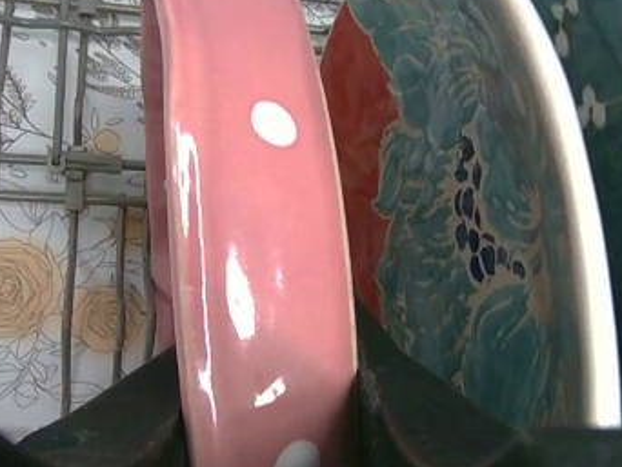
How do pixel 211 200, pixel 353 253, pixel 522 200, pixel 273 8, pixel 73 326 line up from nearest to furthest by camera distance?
pixel 211 200, pixel 273 8, pixel 522 200, pixel 353 253, pixel 73 326

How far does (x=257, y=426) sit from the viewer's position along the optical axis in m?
0.088

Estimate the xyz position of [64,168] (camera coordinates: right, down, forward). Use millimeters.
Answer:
(-99, -26, 284)

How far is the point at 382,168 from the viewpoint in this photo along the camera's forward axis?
23.7 cm

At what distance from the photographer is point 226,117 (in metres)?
0.094

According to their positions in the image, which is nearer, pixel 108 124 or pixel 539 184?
pixel 539 184

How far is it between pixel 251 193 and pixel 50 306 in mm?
215

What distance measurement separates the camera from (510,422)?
5.79 inches

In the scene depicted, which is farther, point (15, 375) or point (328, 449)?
point (15, 375)

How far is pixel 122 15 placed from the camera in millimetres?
306

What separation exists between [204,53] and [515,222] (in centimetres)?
8.0

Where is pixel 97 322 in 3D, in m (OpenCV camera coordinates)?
(-0.086, 0.036, 0.285)

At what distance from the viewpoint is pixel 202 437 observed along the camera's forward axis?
0.085 m

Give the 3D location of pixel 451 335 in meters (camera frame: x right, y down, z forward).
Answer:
(0.036, 0.026, 0.184)

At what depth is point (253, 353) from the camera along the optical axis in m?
0.088

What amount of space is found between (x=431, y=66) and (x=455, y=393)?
0.394ft

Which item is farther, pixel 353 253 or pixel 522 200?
pixel 353 253

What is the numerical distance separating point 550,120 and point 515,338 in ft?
0.185

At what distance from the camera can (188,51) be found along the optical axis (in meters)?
0.095

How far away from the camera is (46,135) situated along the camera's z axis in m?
0.290

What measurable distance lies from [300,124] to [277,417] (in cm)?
4.0

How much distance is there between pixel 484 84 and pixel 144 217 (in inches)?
6.88

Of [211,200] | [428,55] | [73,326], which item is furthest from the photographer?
[73,326]
